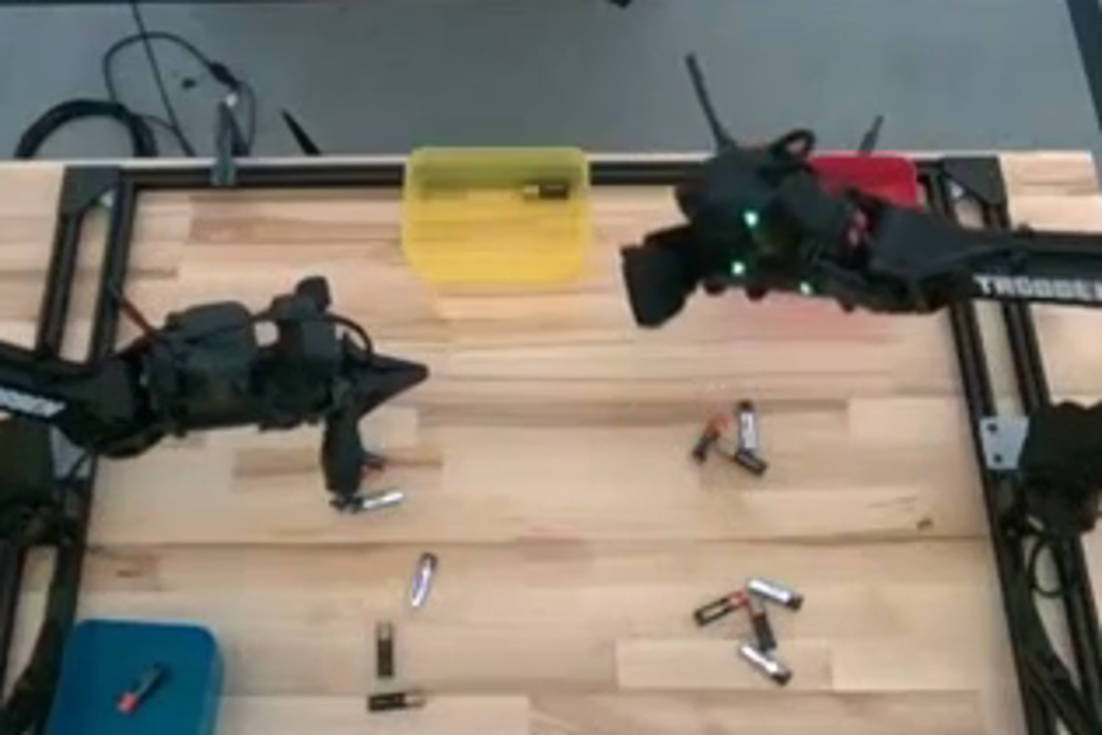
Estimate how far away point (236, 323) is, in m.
0.834
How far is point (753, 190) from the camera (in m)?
0.795
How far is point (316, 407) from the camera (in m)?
0.917
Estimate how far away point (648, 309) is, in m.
0.887
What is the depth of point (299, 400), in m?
0.899
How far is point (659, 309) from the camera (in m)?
0.885
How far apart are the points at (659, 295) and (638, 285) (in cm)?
1.9
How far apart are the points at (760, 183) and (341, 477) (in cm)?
39.5
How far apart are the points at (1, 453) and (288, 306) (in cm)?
25.8
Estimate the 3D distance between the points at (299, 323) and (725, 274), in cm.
34.3
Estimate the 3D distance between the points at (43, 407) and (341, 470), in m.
0.223
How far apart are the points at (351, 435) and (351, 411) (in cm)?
4.2
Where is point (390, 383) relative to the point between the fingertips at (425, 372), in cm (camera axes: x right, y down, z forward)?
-2.7, 0.8, -2.8
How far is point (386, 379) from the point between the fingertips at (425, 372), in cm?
4.1
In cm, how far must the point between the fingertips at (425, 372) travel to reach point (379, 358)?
4.3
